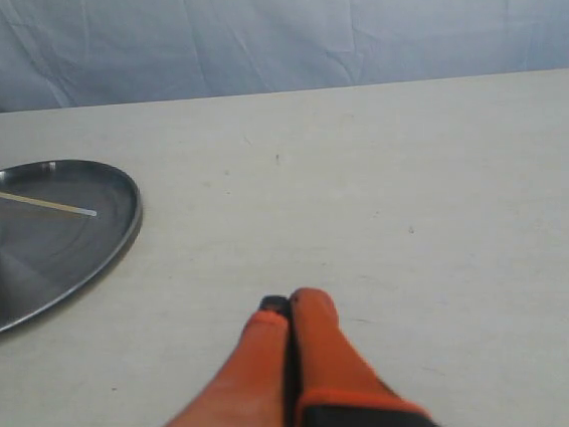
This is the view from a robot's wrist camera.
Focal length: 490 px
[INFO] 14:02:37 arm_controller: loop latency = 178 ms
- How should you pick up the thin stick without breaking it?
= Grip it gently with light force.
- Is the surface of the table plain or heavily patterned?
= It is a mostly plain, pale surface with a few small dark marks on it.
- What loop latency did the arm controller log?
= 178 ms
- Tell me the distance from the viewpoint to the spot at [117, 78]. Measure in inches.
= 32.6
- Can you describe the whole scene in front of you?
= A pale tabletop fills most of the view, with a dark round plate or tray partly visible on the left and a thin, light-coloured stick lying on it. A bluish-grey sheet or wall runs along the back. Your orange and black gripper fingers reach in from the bottom.
